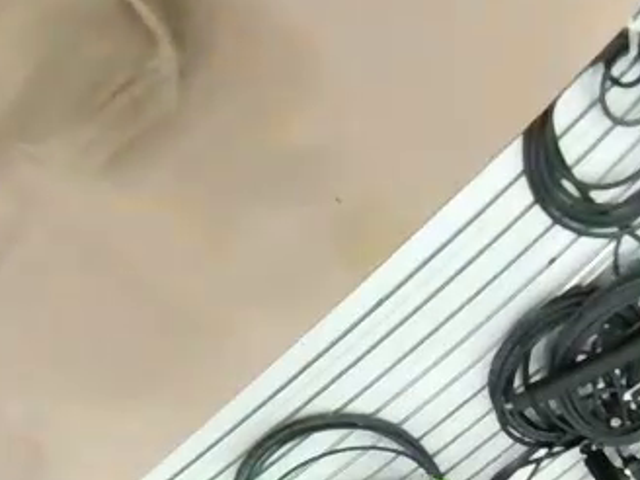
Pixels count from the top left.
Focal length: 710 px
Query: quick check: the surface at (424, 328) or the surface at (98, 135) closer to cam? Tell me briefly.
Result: The surface at (98, 135), it seems.
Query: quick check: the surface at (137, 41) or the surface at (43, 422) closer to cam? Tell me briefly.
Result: The surface at (137, 41), it seems.
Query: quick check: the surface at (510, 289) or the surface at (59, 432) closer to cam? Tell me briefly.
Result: The surface at (59, 432), it seems.
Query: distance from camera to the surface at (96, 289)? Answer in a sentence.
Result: I'd estimate 42.5 centimetres.
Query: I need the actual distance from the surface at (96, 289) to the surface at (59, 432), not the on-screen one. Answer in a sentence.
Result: They're about 12.2 centimetres apart.
